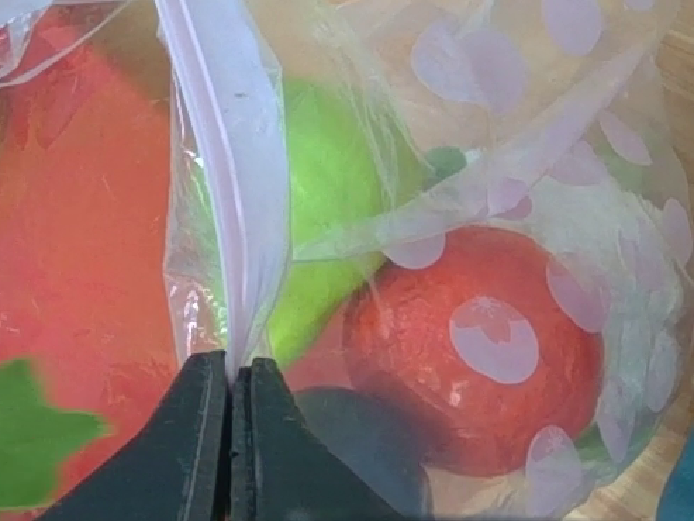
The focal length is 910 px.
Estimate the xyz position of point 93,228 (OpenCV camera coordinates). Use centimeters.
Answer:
(-5.2, -0.6, 18.0)

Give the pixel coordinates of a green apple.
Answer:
[327,186]

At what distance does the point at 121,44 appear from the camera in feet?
0.583

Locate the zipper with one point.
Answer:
(183, 38)

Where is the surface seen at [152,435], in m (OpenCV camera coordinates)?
(-0.023, 0.021, 0.104)

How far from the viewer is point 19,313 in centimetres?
18.1

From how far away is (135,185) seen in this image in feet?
0.588

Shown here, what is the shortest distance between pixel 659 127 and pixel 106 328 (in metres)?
0.282

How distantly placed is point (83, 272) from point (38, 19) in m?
0.052

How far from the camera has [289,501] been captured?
0.282ft

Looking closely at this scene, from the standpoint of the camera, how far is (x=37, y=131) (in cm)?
18.2

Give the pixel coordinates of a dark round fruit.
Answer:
[368, 451]

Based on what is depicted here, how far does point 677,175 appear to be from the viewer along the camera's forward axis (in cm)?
38.8

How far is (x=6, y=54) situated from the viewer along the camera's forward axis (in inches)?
7.00

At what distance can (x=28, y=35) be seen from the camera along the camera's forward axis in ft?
0.579

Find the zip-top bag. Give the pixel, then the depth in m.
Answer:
(268,165), 0.142 m

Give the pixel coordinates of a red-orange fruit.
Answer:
(469, 345)
